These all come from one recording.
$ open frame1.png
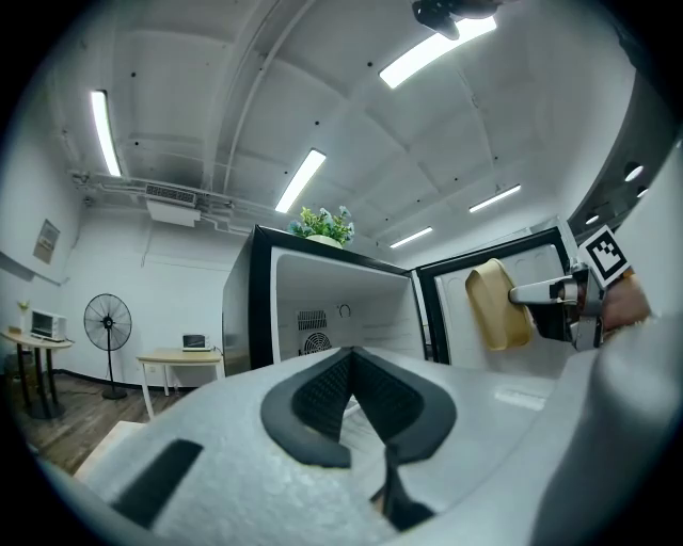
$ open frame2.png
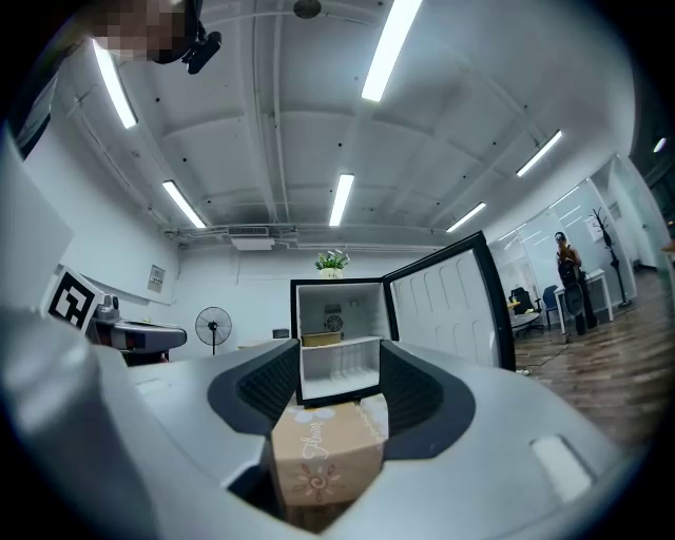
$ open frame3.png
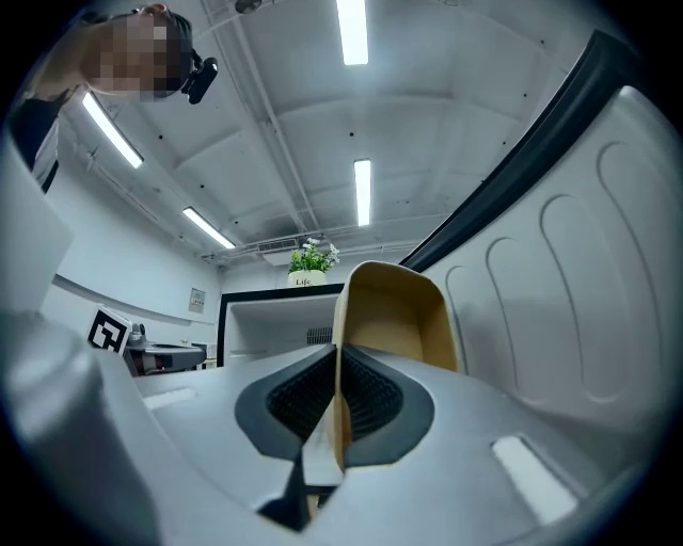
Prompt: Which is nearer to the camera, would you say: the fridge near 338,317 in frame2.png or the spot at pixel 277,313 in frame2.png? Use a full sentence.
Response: Comparing the fridge near 338,317 in frame2.png and the spot at pixel 277,313 in frame2.png, the smaller distance from the camera belongs to the fridge near 338,317 in frame2.png.

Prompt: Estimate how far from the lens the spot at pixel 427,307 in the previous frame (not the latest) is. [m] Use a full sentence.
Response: The spot at pixel 427,307 in the previous frame (not the latest) lies at roughly 0.49 m from the camera.

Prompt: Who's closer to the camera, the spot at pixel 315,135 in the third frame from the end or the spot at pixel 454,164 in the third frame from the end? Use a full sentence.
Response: The nearer to the camera, of the spot at pixel 315,135 in the third frame from the end and the spot at pixel 454,164 in the third frame from the end, is the spot at pixel 315,135 in the third frame from the end.

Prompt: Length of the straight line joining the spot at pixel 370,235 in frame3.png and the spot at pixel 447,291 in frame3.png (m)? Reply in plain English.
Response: Straight-line distance, the spot at pixel 370,235 in frame3.png to the spot at pixel 447,291 in frame3.png: 2.85 m.

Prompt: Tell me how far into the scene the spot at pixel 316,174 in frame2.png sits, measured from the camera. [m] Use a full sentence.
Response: Judging by eye, the spot at pixel 316,174 in frame2.png is 2.25 m from the camera.

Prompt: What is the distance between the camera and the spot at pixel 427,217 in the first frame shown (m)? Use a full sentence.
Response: The z-distance from the camera to the spot at pixel 427,217 in the first frame shown is 3.47 m.

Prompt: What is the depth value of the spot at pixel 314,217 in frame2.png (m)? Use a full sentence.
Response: The spot at pixel 314,217 in frame2.png appears at a camera distance of 3.13 m.

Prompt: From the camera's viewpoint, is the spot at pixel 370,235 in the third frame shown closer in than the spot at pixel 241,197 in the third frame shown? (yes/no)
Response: no

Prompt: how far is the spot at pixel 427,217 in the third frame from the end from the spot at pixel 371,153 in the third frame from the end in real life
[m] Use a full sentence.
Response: The segment joining the spot at pixel 371,153 in the third frame from the end and the spot at pixel 427,217 in the third frame from the end has a length of 2.18 m.

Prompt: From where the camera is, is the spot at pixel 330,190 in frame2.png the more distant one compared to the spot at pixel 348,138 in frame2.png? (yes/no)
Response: yes

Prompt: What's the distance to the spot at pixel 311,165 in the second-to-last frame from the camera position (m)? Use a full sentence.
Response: Seen from the camera, the spot at pixel 311,165 in the second-to-last frame lies at a depth of 2.07 m.

